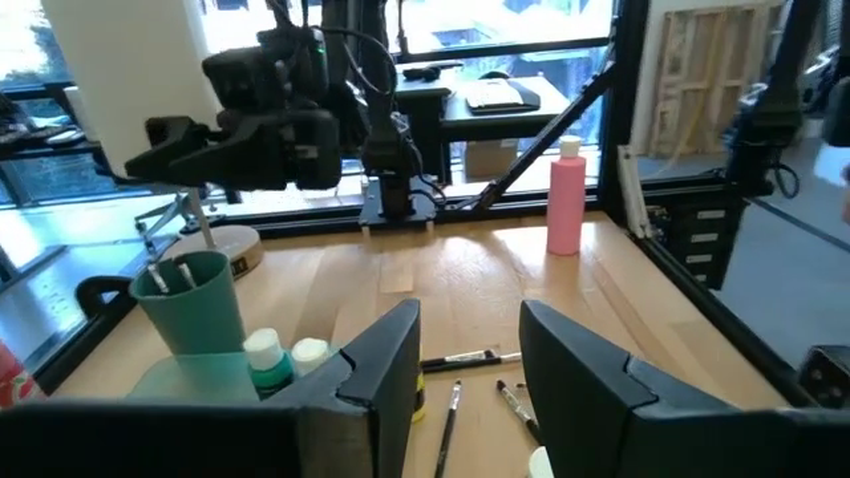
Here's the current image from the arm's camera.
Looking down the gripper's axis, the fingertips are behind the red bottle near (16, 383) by 160 mm.
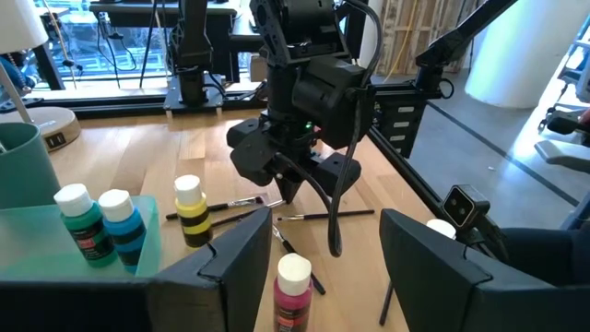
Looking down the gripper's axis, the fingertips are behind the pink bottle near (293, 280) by 89 mm.
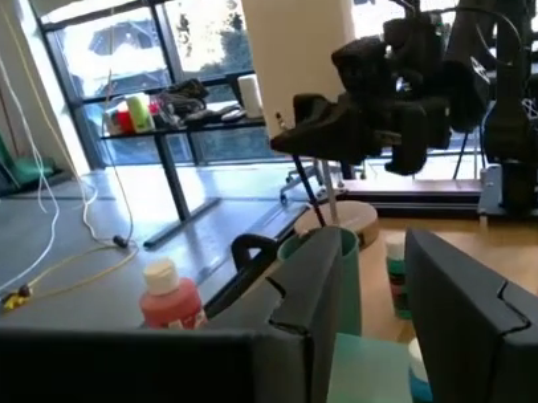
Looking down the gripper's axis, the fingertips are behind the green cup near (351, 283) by 278 mm.
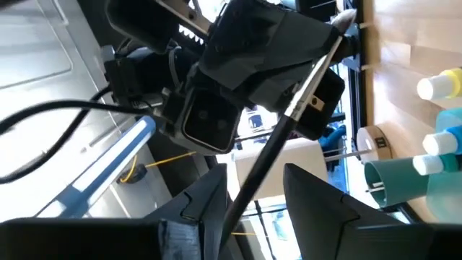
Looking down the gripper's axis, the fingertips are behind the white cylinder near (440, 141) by 162 mm.
